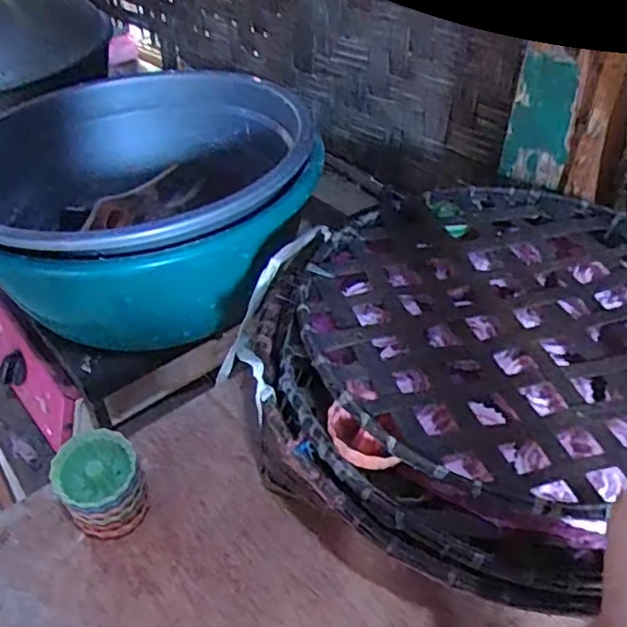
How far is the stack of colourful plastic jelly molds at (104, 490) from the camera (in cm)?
49.0
